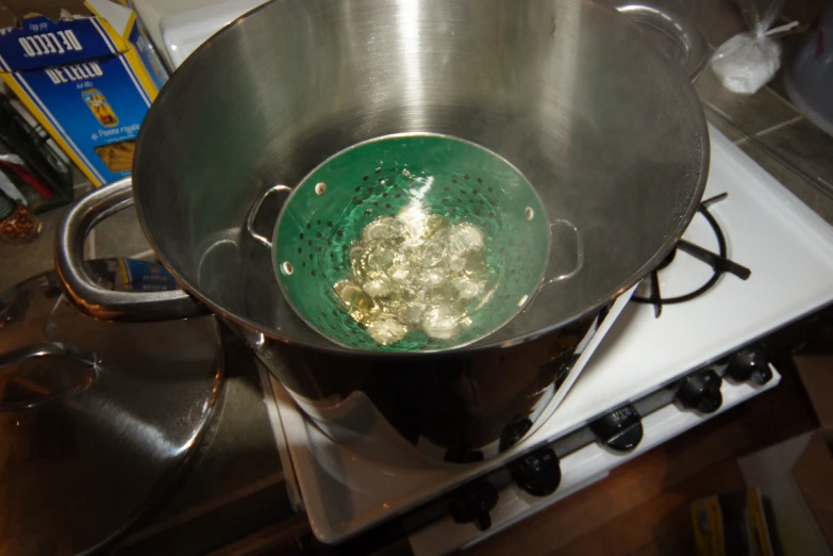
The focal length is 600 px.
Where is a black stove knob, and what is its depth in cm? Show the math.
Pixel: (619, 428)
Opposite edges: (594, 434), (642, 424)
Apparent size = √((642 − 594)² + (434 − 424)²) = 49 px
True size ≈ 4.3 cm
Distance = focal length × true size ÷ apparent size = 600 × 4.3 ÷ 49 = 52.7 cm
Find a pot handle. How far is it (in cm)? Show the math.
Pixel: (88, 287)
Opposite edges: (69, 209), (149, 320)
Apparent size = √((149 − 69)² + (320 − 209)²) = 137 px
True size ≈ 8.5 cm
Distance = focal length × true size ÷ apparent size = 600 × 8.5 ÷ 137 = 37.2 cm
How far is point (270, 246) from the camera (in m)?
0.582
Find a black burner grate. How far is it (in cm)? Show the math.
Pixel: (699, 255)
Opposite edges: (653, 306), (728, 194)
Apparent size = √((728 − 653)² + (306 − 194)²) = 135 px
True size ≈ 12.6 cm
Distance = focal length × true size ÷ apparent size = 600 × 12.6 ÷ 135 = 56.0 cm
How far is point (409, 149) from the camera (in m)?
0.627
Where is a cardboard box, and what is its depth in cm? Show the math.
Pixel: (731, 525)
Opposite edges: (692, 521), (768, 528)
Apparent size = √((768 − 692)² + (528 − 521)²) = 76 px
True size ≈ 9.7 cm
Distance = focal length × true size ÷ apparent size = 600 × 9.7 ÷ 76 = 76.6 cm
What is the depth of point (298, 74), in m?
0.563
